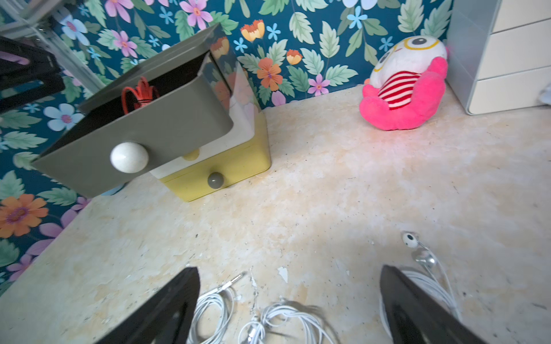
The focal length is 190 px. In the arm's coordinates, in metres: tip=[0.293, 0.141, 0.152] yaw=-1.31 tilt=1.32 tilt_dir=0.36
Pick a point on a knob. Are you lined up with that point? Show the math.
Knob: pixel (129, 156)
Spot straight below the gripper: (339, 335)
Gap right in the image ≈ -0.148 m
Gap up in the image ≈ 0.107 m
Image right, in the arm's axes = (cos(yaw), sin(yaw)) = (cos(-1.31), sin(-1.31)) = (0.258, -0.966)
Image up, in the arm's axes = (-sin(yaw), cos(yaw)) = (0.966, 0.258)
Move = gap right × image right + gap up × image up = -0.148 × (0.258, -0.966) + 0.107 × (0.966, 0.258) = (0.065, 0.171) m
Goal = tip + move = (0.293, 0.141) + (0.065, 0.171) = (0.358, 0.312) m
Length of the move = √(0.065² + 0.171²) = 0.183 m
Lined up (within 0.02 m)? 0.183 ≥ 0.02, so no
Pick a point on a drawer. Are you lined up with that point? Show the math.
Drawer: pixel (502, 60)
Spot straight below the gripper: (339, 335)
Gap right in the image ≈ 0.267 m
Gap up in the image ≈ 0.232 m
Image right, in the arm's axes = (cos(yaw), sin(yaw)) = (cos(-1.31), sin(-1.31)) = (0.258, -0.966)
Image up, in the arm's axes = (-sin(yaw), cos(yaw)) = (0.966, 0.258)
Move = gap right × image right + gap up × image up = 0.267 × (0.258, -0.966) + 0.232 × (0.966, 0.258) = (0.293, -0.198) m
Goal = tip + move = (0.293, 0.141) + (0.293, -0.198) = (0.586, -0.057) m
Length of the move = √(0.293² + (-0.198)²) = 0.354 m
Lined up (within 0.02 m)? 0.354 ≥ 0.02, so no
